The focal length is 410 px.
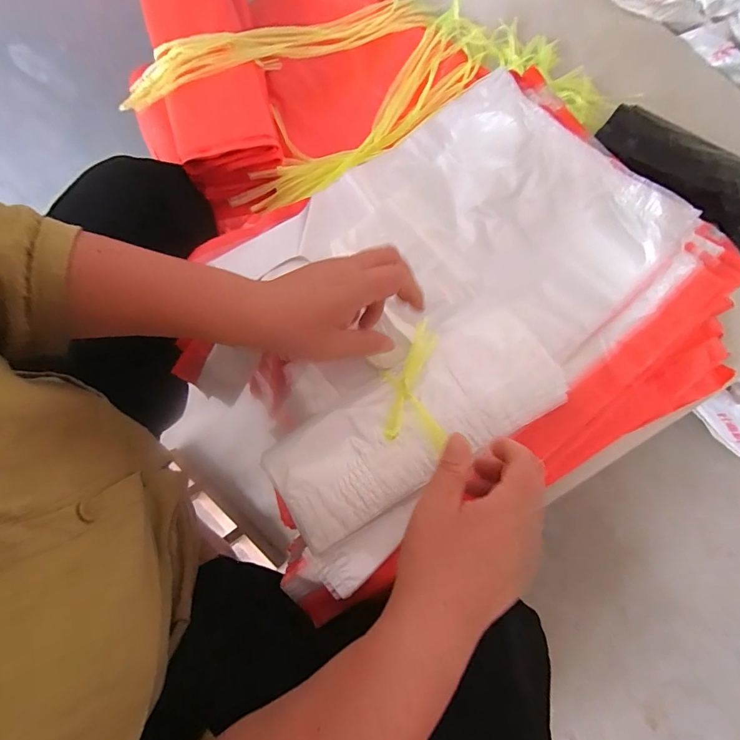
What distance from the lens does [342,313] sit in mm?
306

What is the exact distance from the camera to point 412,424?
34.4 cm

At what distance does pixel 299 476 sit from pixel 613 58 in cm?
81.0

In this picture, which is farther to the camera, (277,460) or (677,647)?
(677,647)

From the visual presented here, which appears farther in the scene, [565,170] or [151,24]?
[151,24]

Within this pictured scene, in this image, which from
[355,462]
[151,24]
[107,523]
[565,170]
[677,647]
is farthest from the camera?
[677,647]

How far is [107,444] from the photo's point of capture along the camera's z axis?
328mm

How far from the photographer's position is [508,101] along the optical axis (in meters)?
0.406

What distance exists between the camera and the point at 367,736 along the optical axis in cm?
23.6

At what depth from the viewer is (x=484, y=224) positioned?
0.416 meters

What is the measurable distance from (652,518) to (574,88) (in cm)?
80.9

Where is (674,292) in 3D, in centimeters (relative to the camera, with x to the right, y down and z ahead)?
(25.4, -6.5, 34.0)

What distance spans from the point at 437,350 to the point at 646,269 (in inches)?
7.54

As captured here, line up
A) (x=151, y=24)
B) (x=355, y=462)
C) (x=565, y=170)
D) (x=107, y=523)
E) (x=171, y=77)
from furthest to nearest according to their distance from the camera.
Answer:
(x=151, y=24), (x=171, y=77), (x=565, y=170), (x=355, y=462), (x=107, y=523)

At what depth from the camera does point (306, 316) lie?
304 mm

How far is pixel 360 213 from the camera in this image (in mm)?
422

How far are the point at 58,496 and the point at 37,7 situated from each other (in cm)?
76.8

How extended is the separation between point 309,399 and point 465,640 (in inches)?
8.89

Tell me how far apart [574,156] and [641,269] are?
12.2cm

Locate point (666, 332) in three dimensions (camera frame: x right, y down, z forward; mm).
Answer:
(251, -32, 345)

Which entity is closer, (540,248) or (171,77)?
(540,248)

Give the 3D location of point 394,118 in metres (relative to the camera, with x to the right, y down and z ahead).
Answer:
(0.033, -0.340, 0.552)

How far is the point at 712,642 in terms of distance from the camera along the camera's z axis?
2.661ft
